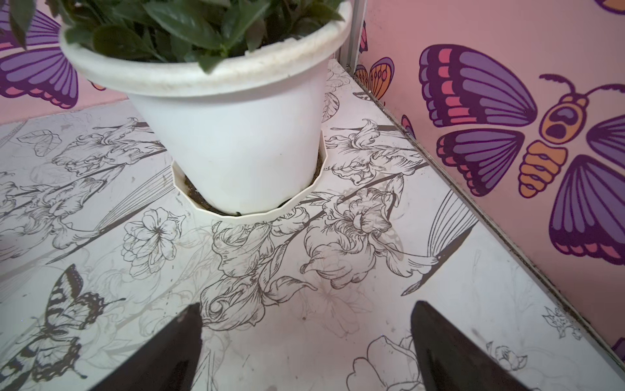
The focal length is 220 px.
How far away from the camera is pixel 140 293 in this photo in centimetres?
17.6

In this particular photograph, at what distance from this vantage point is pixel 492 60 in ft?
0.698

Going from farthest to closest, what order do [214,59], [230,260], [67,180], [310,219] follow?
[67,180], [310,219], [230,260], [214,59]

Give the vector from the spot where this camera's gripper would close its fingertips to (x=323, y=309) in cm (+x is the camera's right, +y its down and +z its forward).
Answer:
(1.1, 3.3, 7.3)

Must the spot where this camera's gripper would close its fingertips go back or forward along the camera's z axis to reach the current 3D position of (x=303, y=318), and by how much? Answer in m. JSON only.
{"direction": "forward", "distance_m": 0.069}

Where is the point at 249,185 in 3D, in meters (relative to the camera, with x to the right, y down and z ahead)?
(-0.044, -0.004, 0.168)

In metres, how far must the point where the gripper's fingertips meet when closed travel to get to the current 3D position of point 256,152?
0.095

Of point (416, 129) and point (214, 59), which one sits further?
point (416, 129)

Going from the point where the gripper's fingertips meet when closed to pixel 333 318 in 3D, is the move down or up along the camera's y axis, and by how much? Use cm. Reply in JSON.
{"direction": "down", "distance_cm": 3.8}

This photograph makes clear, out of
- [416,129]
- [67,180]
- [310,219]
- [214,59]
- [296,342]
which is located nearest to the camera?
[214,59]

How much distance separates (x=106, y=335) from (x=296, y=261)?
14.5cm

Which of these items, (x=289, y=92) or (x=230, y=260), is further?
(x=230, y=260)

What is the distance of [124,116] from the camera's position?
1.010 feet

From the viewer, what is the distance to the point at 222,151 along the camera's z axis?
13.8 cm

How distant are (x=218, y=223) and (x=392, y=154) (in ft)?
0.668

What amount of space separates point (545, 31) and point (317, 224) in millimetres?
236

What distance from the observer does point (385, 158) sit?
25.6 centimetres

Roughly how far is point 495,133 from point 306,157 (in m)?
0.204

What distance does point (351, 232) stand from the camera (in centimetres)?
20.4

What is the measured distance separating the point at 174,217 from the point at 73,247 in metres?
0.087

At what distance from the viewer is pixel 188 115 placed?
0.381 feet

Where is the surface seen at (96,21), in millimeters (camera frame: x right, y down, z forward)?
(-102, -76, 106)

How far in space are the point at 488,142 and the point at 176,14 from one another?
28.9cm

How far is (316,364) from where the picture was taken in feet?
0.488

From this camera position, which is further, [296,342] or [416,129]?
[416,129]

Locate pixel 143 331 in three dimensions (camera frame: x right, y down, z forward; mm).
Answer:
(-120, 96, 161)

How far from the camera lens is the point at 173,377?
81 millimetres
